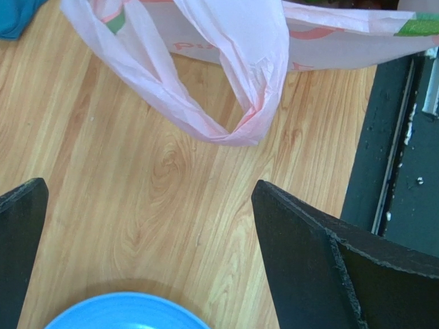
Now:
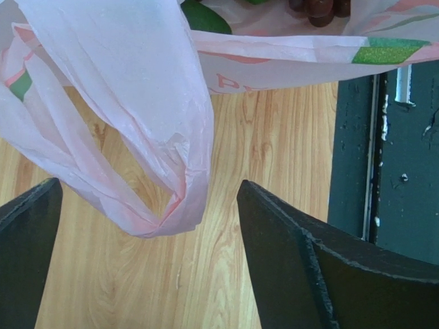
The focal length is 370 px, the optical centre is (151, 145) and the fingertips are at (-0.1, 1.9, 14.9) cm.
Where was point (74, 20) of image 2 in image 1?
out of view
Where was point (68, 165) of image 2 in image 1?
[159, 83]
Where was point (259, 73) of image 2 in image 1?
[312, 50]
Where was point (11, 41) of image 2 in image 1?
out of view
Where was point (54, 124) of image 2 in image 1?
[146, 54]
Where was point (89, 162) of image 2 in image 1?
[175, 85]
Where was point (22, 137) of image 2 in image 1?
[120, 58]
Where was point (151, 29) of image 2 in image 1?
out of view
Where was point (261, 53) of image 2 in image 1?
[322, 20]
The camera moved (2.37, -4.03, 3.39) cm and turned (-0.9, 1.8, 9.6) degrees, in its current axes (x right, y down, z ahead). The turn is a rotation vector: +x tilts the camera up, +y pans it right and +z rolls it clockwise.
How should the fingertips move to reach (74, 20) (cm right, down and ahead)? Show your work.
In image 1: out of view, so can't triangulate
Depth ≈ 13.8 cm
Right of the camera = (x - centre x) × depth / focal length = (74 - 151) × 13.8 / 370 = -2.9 cm
Down from the camera = (y - centre y) × depth / focal length = (20 - 145) × 13.8 / 370 = -4.7 cm
Offset = (right, down, depth) - fingertips = (-2.9, -4.7, 13.8) - (-0.1, 1.9, 14.9) = (-2.8, -6.6, -1.1) cm
Between the fingers? no
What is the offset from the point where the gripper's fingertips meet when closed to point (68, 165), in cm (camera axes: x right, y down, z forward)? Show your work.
In image 1: (159, 83)
Lens distortion: small
Without the rotation = (159, 83) rotated by (0.9, -1.8, -9.6) degrees = (136, 78)
Parallax in y = 78 - 165 = -87 px
Pixels from centre = 78 - 145 = -67 px
Depth = (focal length × move down - pixels from centre × move ahead) / parallax = (370 × (-4.03) - (-67) × 3.39) / (-87) = (-1491.1 - (-227.13)) / (-87) = -1263.97 / (-87) = 14.5 cm
Right of the camera = (x - centre x) × depth / focal length = (68 - 151) × 14.5 / 370 = -3.3 cm
Down from the camera = (y - centre y) × depth / focal length = (165 - 145) × 14.5 / 370 = 0.8 cm
Offset = (right, down, depth) - fingertips = (-3.3, 0.8, 14.5) - (-0.1, 1.9, 14.9) = (-3.2, -1.1, -0.4) cm
Between the fingers? maybe
